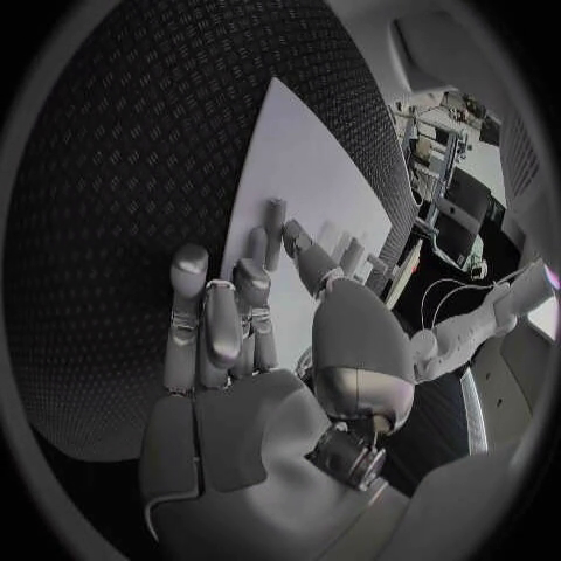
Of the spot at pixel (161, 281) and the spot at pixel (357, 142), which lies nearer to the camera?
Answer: The spot at pixel (161, 281)
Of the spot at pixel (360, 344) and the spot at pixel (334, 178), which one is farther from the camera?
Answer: The spot at pixel (334, 178)
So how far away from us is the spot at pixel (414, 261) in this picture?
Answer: 1144 millimetres
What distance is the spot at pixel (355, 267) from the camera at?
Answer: 196 millimetres
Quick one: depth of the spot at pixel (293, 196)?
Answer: 130 millimetres
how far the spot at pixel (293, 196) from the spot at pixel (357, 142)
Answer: 105 millimetres
